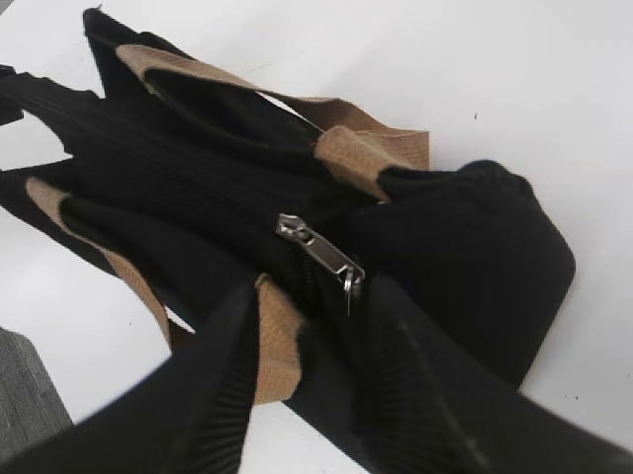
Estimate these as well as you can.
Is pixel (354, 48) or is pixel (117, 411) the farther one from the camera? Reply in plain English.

The more distant is pixel (354, 48).

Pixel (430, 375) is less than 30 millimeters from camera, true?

No

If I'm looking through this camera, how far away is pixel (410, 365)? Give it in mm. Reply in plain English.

The camera is 83 millimeters from pixel (410, 365).

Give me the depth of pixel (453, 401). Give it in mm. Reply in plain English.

Maybe 71 millimeters.

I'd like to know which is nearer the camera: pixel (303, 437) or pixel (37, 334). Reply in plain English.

I'd say pixel (303, 437).

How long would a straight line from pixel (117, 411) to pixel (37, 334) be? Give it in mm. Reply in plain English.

Roughly 459 millimeters.

